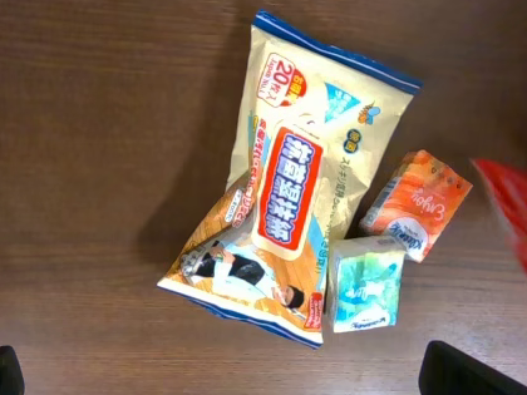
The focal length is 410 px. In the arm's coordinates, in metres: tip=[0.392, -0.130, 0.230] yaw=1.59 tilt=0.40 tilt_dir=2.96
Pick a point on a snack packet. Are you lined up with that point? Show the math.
Snack packet: at (325, 102)
Spot straight below the gripper: (200, 251)
Error right in the picture ≈ 0.092 m
Error up in the picture ≈ 0.109 m
Picture right, in the arm's axes = (cos(yaw), sin(yaw)) = (cos(1.59), sin(1.59)) = (-0.019, 1.000)
Picture up, in the arm's axes = (-sin(yaw), cos(yaw)) = (-1.000, -0.019)
Move = error right × picture right + error up × picture up = 0.092 × (-0.019, 1.000) + 0.109 × (-1.000, -0.019) = (-0.111, 0.090) m
Goal = tip + move = (0.392, -0.130) + (-0.111, 0.090) = (0.281, -0.040) m
Length of the move = √((-0.111)² + 0.090²) = 0.143 m
Lined up (within 0.02 m)? 0.143 ≥ 0.02, so no
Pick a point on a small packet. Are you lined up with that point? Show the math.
Small packet: at (367, 261)
Spot straight below the gripper: (200, 251)
Error right in the picture ≈ 0.123 m
Error up in the picture ≈ -0.008 m
Picture right, in the arm's axes = (cos(yaw), sin(yaw)) = (cos(1.59), sin(1.59)) = (-0.019, 1.000)
Picture up, in the arm's axes = (-sin(yaw), cos(yaw)) = (-1.000, -0.019)
Move = error right × picture right + error up × picture up = 0.123 × (-0.019, 1.000) + (-0.008) × (-1.000, -0.019) = (0.006, 0.123) m
Goal = tip + move = (0.392, -0.130) + (0.006, 0.123) = (0.398, -0.007) m
Length of the move = √(0.006² + 0.123²) = 0.123 m
Lined up (within 0.02 m)? 0.123 ≥ 0.02, so no
